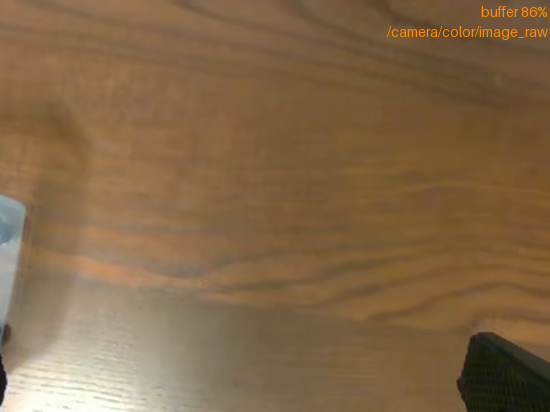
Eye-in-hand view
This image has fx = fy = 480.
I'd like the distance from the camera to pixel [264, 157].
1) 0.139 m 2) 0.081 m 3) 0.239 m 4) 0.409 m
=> 4
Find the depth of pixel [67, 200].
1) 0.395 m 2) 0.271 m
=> 1
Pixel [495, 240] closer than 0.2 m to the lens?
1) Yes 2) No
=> 2
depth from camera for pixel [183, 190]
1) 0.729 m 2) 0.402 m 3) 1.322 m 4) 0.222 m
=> 2
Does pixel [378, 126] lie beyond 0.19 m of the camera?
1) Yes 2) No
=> 1
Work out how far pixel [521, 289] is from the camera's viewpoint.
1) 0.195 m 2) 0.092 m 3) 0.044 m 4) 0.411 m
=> 4
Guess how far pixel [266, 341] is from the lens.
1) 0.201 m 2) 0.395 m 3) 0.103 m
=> 2
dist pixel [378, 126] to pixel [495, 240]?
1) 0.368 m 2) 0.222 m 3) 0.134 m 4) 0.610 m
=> 3
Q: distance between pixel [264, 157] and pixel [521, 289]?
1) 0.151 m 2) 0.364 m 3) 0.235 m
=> 3
